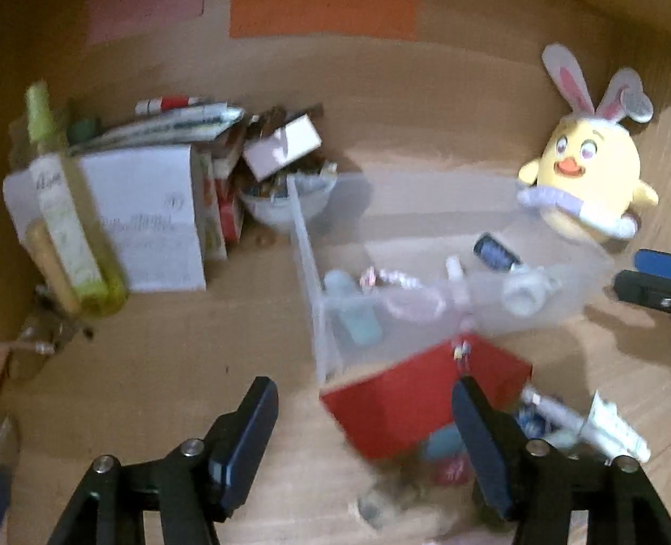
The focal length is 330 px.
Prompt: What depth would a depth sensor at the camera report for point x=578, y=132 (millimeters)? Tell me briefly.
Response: Point x=578, y=132 appears at a camera distance of 299mm.

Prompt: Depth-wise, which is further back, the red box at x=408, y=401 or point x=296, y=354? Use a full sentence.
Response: Checking the red box at x=408, y=401 against point x=296, y=354, the farther from the camera turns out to be point x=296, y=354.

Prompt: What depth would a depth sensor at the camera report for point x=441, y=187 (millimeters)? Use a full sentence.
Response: Relative to the camera, point x=441, y=187 sits at a depth of 316mm.

